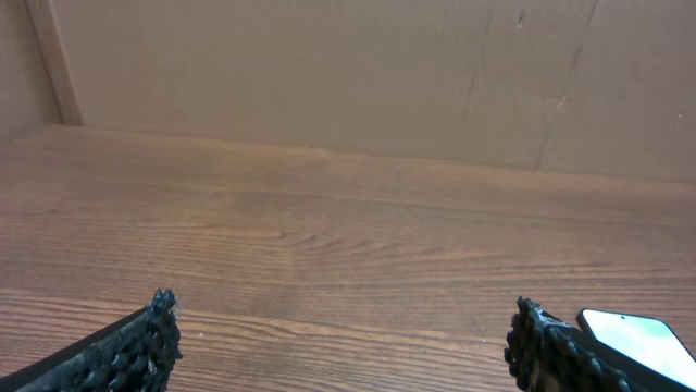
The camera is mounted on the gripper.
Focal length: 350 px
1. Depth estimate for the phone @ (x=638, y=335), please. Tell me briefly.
Depth: 30.1 cm.
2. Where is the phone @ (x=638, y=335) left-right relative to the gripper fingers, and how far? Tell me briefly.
Maybe 25.0 cm right.
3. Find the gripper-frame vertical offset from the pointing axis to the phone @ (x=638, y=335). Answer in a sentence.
You'd move 16.8 cm down.
